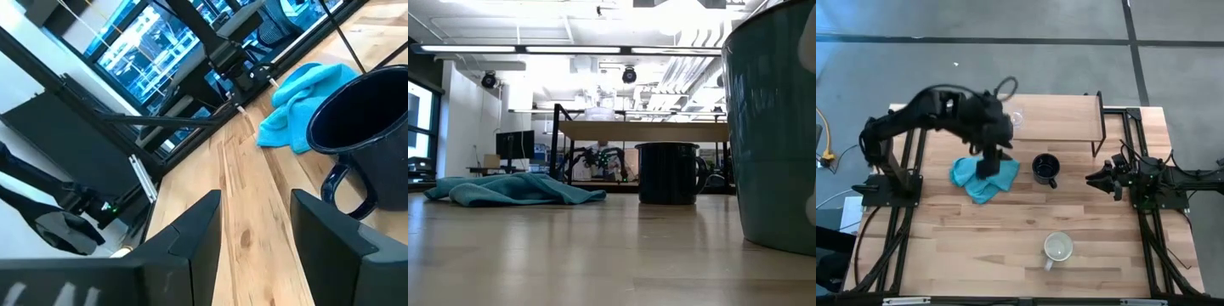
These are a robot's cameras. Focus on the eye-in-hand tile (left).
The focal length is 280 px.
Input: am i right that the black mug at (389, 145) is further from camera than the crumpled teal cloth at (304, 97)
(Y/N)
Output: N
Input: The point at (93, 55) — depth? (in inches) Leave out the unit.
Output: 149.0
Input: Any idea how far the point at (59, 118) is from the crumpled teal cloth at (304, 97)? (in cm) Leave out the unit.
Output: 336.0
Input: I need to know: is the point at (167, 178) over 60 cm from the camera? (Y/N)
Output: Y
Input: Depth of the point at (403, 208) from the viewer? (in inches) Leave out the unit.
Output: 8.8
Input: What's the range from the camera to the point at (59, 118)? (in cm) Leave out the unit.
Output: 328.1
